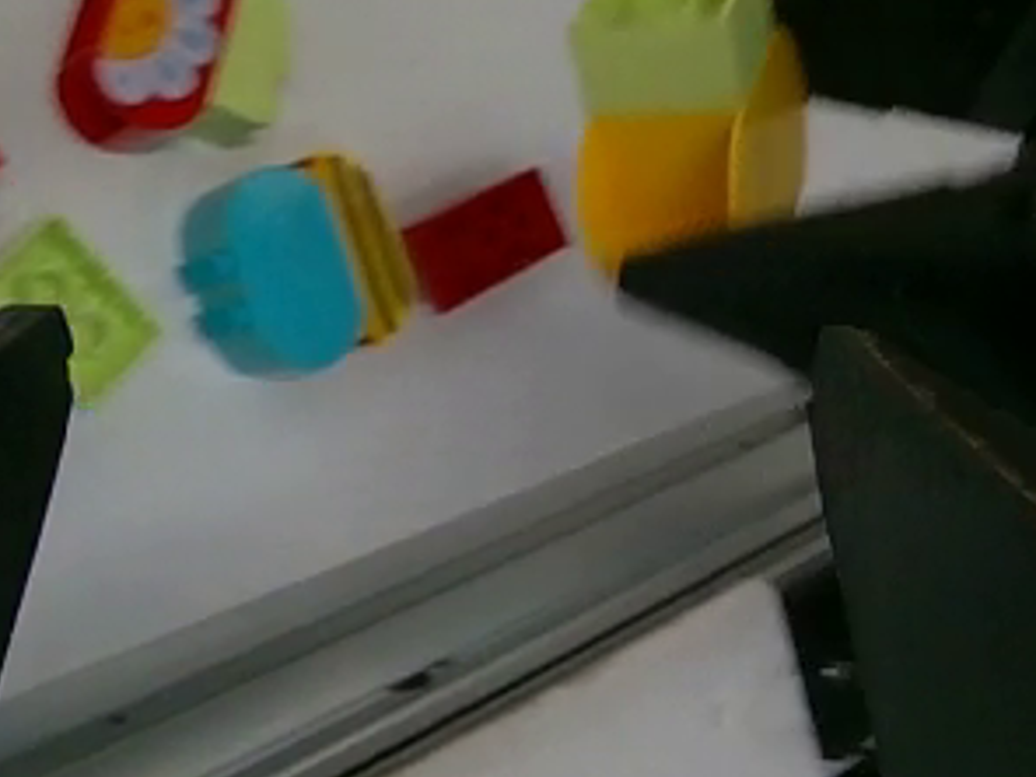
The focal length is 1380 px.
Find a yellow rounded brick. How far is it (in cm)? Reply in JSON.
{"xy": [670, 183], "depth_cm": 26.7}
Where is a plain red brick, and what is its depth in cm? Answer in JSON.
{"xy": [488, 239], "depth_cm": 47.3}
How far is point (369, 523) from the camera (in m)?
0.448
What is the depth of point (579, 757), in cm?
47.3
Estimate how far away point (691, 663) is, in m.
0.511
